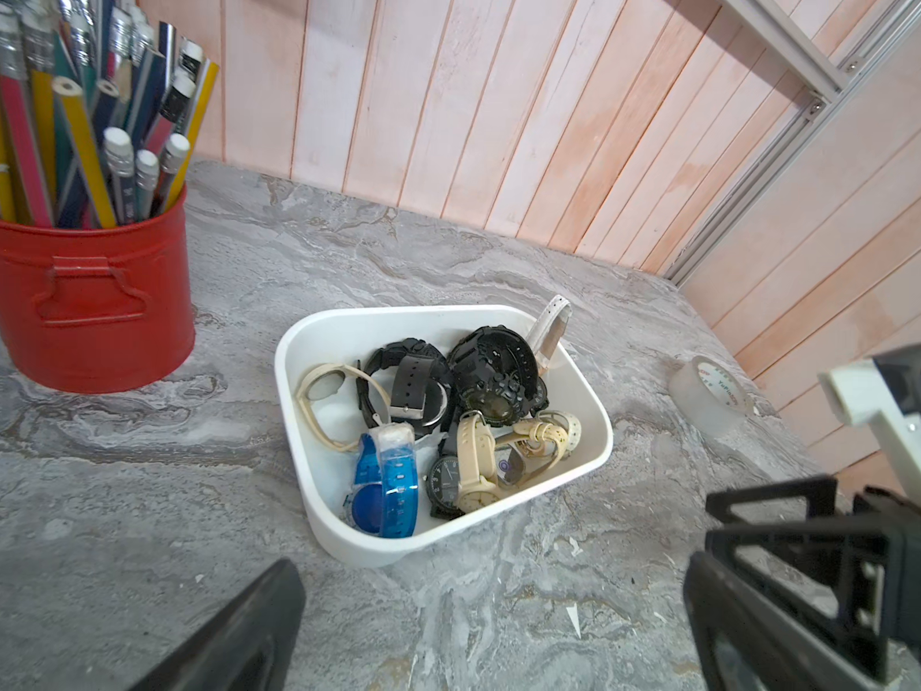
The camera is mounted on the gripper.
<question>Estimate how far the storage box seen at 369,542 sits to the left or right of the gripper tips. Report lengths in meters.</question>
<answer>left 0.060 meters</answer>
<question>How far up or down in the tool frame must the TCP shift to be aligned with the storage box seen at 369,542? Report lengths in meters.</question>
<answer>down 0.073 meters</answer>
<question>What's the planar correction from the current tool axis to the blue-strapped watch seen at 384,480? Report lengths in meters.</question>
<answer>left 0.057 meters / down 0.060 meters</answer>
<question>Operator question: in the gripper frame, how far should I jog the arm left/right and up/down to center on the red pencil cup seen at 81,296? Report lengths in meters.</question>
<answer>left 0.204 meters / up 0.025 meters</answer>
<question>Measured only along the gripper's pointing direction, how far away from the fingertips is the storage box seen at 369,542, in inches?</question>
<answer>2.6 inches</answer>
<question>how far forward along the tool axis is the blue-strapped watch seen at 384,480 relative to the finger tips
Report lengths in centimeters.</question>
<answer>9.1 centimeters</answer>
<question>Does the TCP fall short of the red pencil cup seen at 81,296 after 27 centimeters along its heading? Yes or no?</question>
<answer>no</answer>
